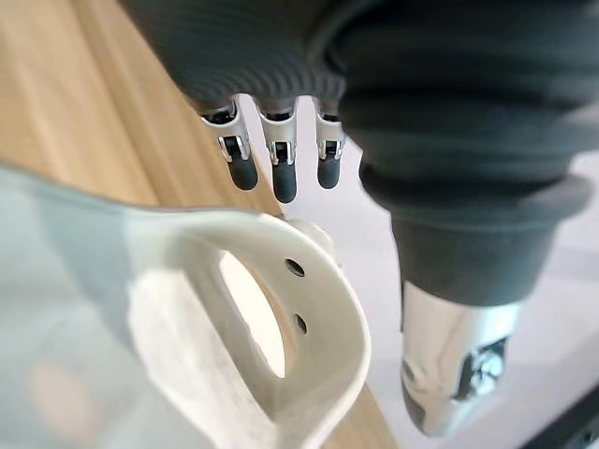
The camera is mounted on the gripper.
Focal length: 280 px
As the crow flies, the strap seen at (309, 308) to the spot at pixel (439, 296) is 5.7 centimetres.
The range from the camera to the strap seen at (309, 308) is 10.9 centimetres.
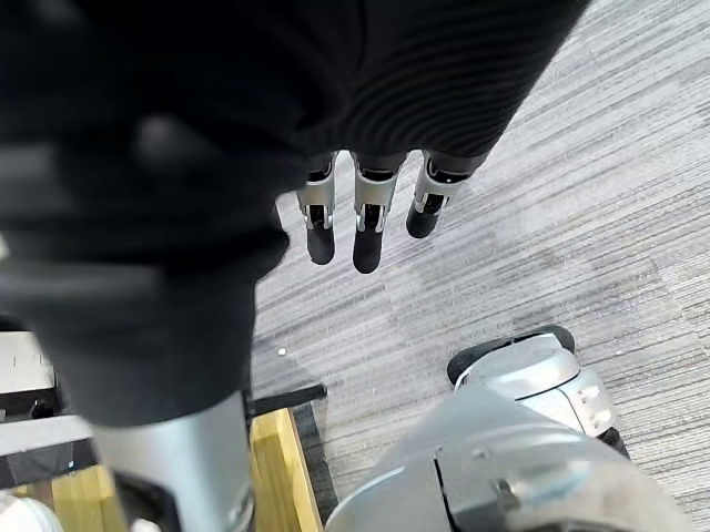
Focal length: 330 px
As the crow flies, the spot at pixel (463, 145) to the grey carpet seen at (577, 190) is 54.1 centimetres.
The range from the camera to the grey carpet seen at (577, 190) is 50.9 centimetres.
